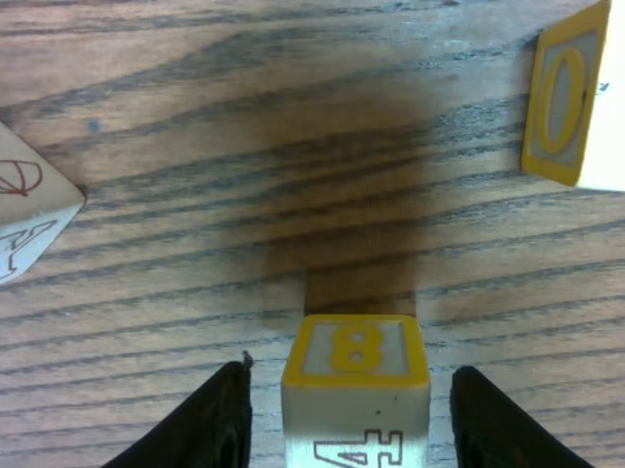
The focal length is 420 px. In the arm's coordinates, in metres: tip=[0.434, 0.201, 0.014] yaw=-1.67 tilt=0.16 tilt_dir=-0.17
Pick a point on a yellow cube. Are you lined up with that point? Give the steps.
Yellow cube: at (356, 377)
Going straight down, the gripper lands at: (361, 387)
Gap right in the picture ≈ -0.001 m
Gap up in the picture ≈ 0.008 m
Picture right, in the arm's axes = (cos(yaw), sin(yaw)) = (cos(-1.67), sin(-1.67)) = (-0.099, -0.995)
Picture up, in the arm's axes = (-sin(yaw), cos(yaw)) = (0.995, -0.099)
Move = gap right × picture right + gap up × picture up = -0.001 × (-0.099, -0.995) + 0.008 × (0.995, -0.099) = (0.008, 0.000) m
New position = tip + move = (0.434, 0.201) + (0.008, 0.000) = (0.442, 0.201) m
Length of the move = √(0.008² + 0.000²) = 0.008 m
Lined up (within 0.02 m)? 0.008 < 0.02, so yes
